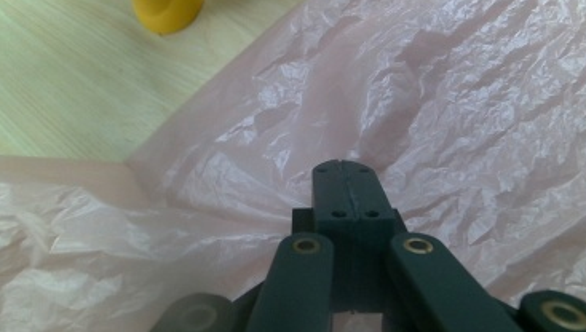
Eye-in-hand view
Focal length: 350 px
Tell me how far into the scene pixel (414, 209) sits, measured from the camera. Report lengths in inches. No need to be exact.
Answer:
5 in
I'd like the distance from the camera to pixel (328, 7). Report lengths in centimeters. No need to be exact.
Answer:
19 cm
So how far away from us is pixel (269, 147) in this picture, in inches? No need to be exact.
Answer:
6 in
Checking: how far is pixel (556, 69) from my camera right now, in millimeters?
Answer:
154 mm
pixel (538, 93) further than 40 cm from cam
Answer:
no
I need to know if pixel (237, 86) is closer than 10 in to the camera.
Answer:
yes
